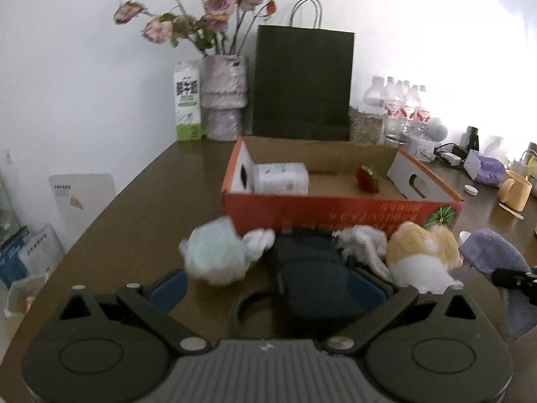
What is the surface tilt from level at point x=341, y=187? 1 deg
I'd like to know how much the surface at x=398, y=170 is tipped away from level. 77 deg
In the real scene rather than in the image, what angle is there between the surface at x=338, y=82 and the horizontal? 89 deg
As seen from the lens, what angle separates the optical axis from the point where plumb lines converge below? 60 deg
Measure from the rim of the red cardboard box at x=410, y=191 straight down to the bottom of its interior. 69 millimeters
